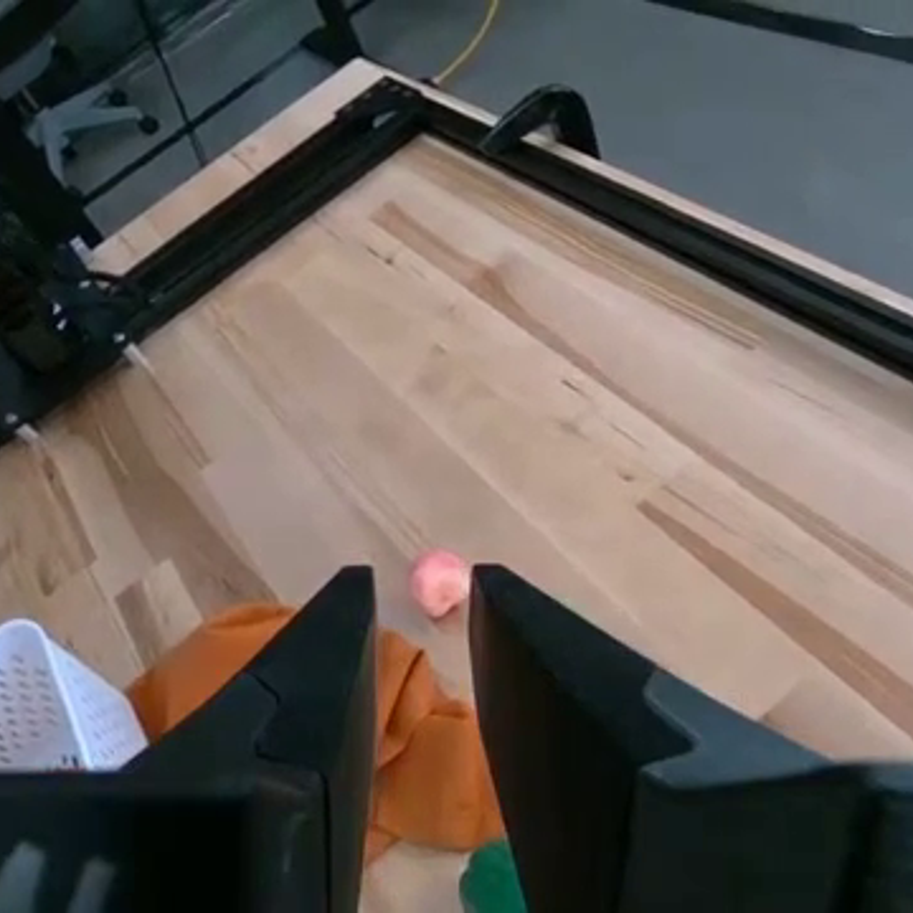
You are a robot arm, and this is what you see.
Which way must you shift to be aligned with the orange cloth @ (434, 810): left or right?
Right.
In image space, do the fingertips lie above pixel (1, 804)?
Yes.
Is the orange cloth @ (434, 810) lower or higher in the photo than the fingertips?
Lower.
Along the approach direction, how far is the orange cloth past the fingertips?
7.4 inches.
